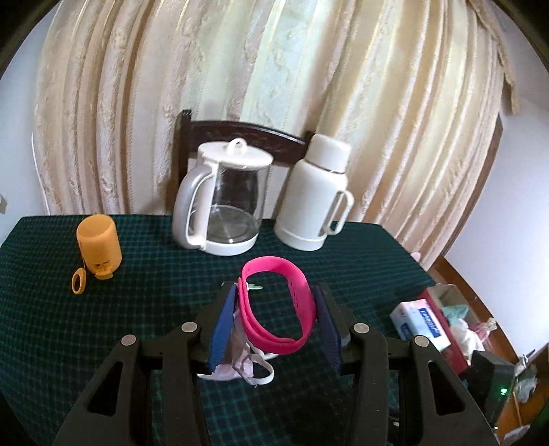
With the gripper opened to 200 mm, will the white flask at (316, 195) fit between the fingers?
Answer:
Yes
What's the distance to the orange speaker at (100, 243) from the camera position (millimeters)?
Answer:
227 mm
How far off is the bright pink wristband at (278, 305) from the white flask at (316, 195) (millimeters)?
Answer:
218 mm
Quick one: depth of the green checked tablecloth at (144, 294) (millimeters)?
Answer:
266 mm
